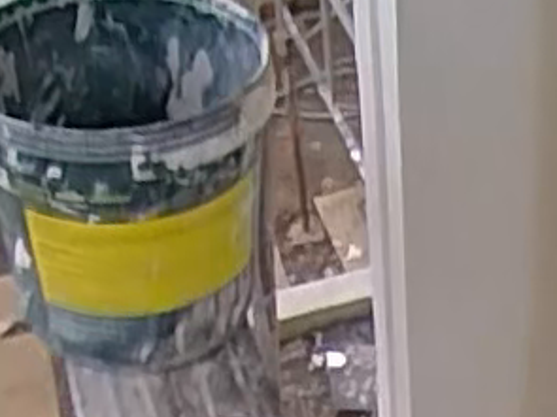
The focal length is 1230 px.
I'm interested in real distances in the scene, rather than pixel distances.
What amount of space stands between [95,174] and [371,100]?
1.51m

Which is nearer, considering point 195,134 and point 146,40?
point 195,134

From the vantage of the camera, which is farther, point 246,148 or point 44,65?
point 44,65

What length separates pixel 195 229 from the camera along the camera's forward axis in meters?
1.24

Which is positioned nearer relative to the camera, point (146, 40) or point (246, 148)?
point (246, 148)

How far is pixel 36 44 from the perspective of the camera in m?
1.40

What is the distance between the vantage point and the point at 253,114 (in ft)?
4.18

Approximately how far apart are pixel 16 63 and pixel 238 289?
35.2 centimetres

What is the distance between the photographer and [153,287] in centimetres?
128.4

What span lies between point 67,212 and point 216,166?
151mm

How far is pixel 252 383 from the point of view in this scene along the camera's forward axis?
4.452 ft

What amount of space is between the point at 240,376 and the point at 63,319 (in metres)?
0.20

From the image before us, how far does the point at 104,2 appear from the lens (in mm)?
1413

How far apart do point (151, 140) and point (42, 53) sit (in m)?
0.31

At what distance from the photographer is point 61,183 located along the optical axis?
1.19 m

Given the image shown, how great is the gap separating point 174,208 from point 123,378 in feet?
0.80

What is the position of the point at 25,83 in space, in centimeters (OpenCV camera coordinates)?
(-28.4, -14.0, 142.4)

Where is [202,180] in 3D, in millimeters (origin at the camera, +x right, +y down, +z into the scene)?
(-74, -28, 1221)

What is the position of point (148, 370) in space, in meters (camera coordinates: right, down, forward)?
(-0.144, 0.180, 1.372)

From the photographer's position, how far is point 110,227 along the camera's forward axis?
1225 mm

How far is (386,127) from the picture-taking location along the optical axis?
2536 millimetres
